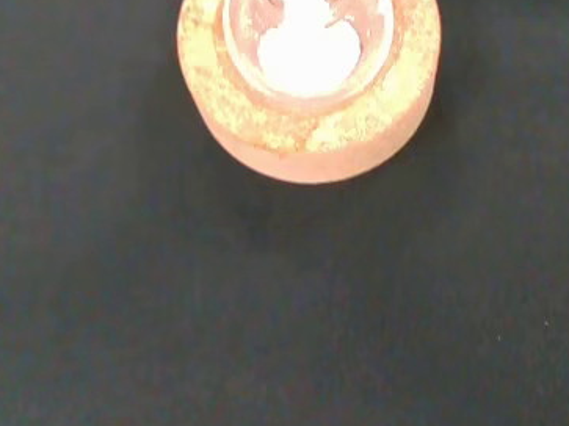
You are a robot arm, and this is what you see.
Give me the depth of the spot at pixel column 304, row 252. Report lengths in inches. 11.5 in.
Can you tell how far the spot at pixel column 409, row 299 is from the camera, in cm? 28.7 cm.
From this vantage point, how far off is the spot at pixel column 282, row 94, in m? 0.272 m.
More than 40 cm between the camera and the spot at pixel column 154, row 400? No.
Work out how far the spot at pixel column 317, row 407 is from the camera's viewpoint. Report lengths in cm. 28.1 cm.
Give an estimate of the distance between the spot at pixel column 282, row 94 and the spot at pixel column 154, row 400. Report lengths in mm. 97 mm.
